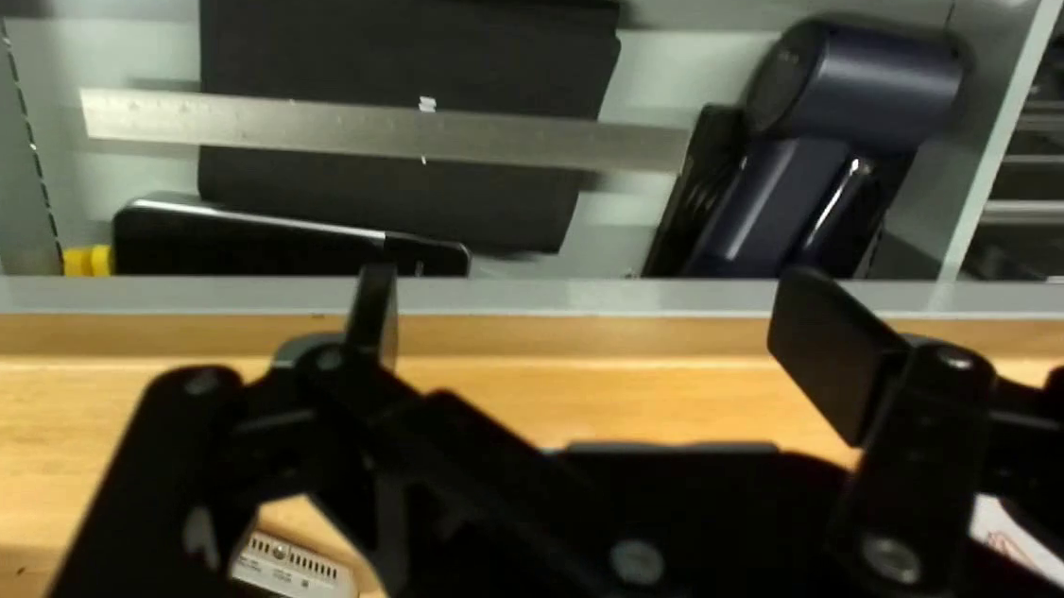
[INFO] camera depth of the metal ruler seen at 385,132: 34.6 cm
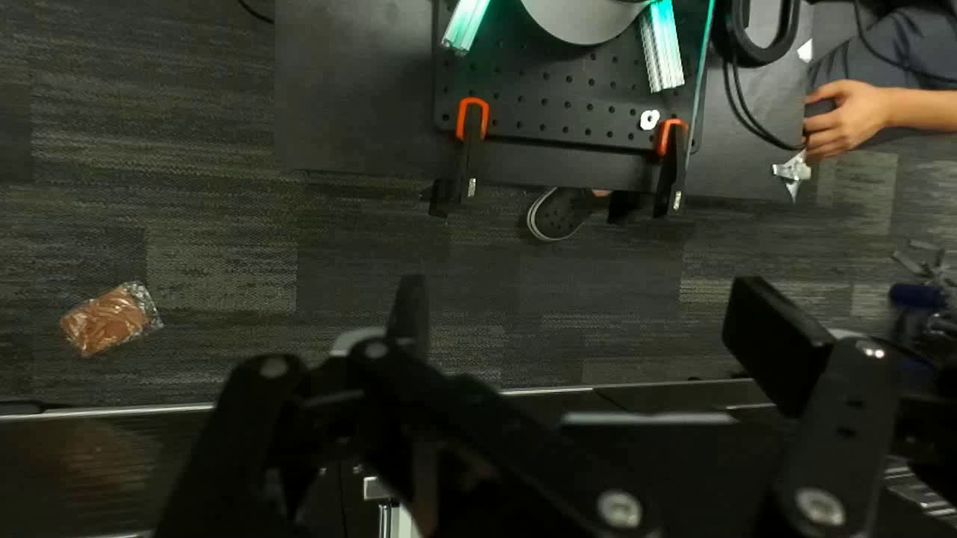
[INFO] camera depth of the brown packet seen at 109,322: 118.5 cm
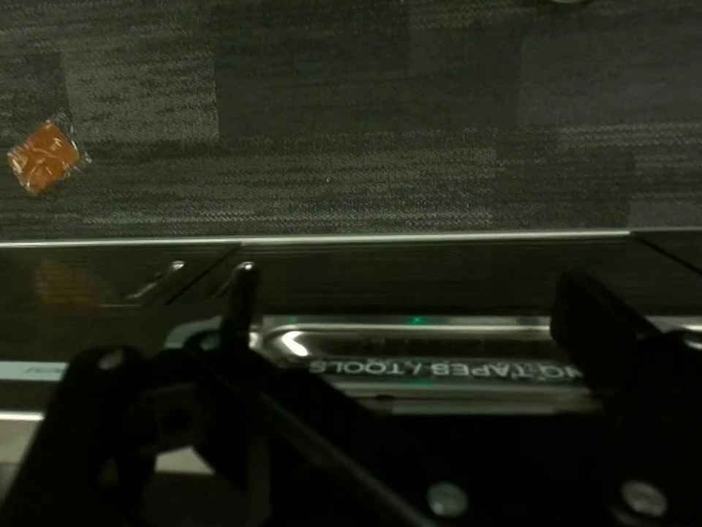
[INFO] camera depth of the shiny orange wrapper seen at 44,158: 115.2 cm
